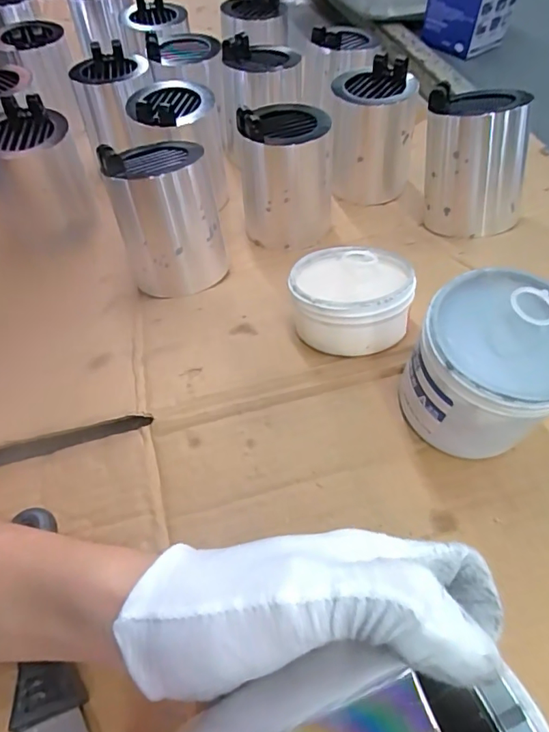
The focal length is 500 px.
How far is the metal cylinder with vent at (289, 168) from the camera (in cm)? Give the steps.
Endpoints: (284, 103), (284, 249)
True size ≈ 14.3 cm
Apparent size = 249 - 103 = 146 px
Distance = focal length × true size / apparent size = 500 × 14.3 / 146 = 49.0 cm
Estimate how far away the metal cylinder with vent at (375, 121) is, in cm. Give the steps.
Endpoints: (376, 55), (376, 205)
True size ≈ 16.2 cm
Apparent size = 205 - 55 = 150 px
Distance = focal length × true size / apparent size = 500 × 16.2 / 150 = 54.0 cm
